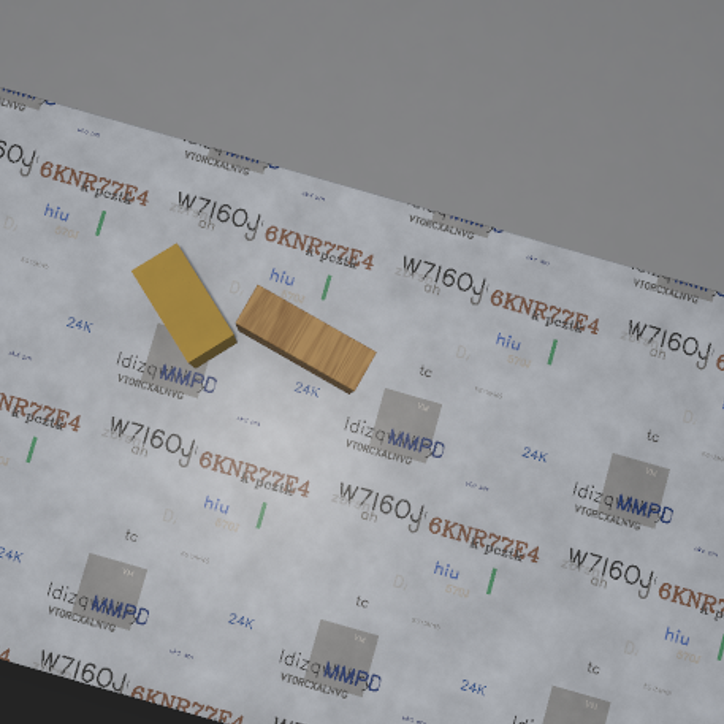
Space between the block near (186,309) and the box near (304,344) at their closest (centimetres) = 1 cm
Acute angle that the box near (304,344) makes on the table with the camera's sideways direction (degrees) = 29°
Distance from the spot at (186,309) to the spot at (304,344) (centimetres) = 16 cm
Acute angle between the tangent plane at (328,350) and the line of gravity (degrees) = 90°
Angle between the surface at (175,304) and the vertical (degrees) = 90°
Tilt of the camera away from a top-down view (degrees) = 7°
